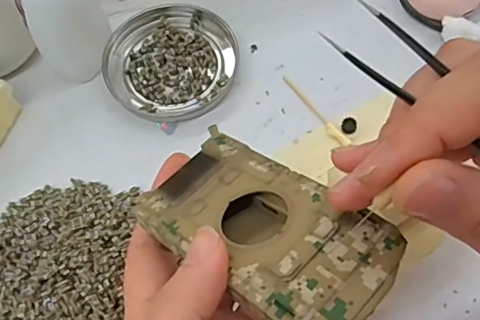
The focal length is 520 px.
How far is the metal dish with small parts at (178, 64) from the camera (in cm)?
31.9
